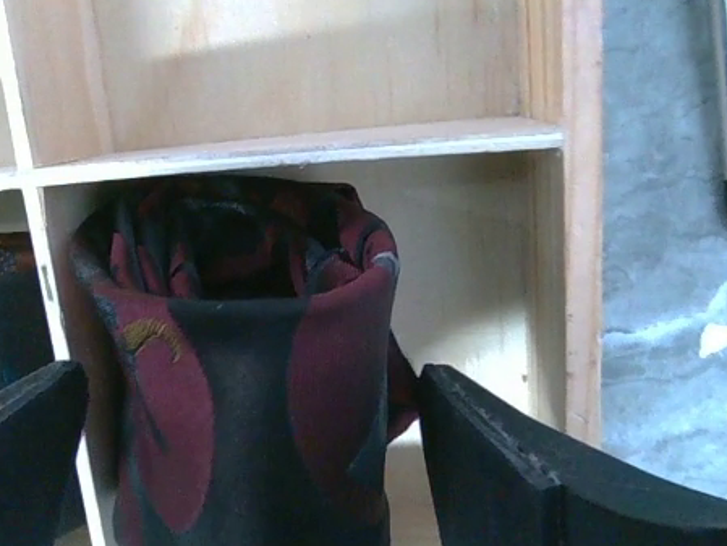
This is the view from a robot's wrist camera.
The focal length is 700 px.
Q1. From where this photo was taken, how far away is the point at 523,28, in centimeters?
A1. 17.0cm

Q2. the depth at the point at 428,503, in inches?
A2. 8.0in

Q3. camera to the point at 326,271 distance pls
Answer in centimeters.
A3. 13.2cm

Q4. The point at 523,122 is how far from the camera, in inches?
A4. 6.0in

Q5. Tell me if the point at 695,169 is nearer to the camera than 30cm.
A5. yep

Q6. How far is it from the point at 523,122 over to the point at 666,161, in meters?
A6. 0.051m

